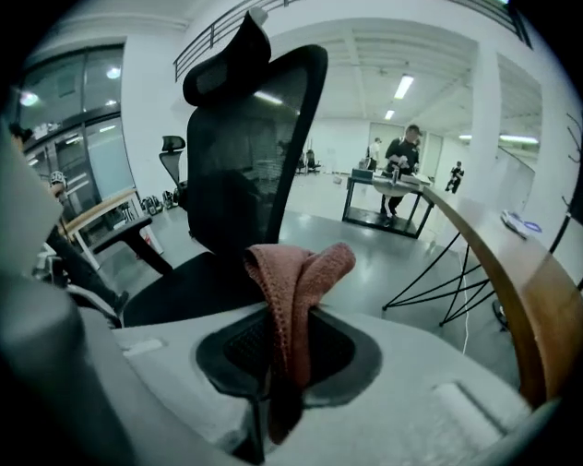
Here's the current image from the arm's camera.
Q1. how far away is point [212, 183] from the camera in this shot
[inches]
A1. 13.0 inches.

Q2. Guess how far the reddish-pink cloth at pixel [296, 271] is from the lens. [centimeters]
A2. 9.4 centimeters.

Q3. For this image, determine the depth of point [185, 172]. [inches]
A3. The depth is 46.0 inches.

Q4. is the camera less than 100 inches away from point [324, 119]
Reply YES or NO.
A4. NO

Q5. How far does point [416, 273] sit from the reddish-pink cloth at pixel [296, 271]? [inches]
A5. About 54.1 inches.

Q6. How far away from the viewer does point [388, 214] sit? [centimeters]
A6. Its depth is about 160.3 centimeters.

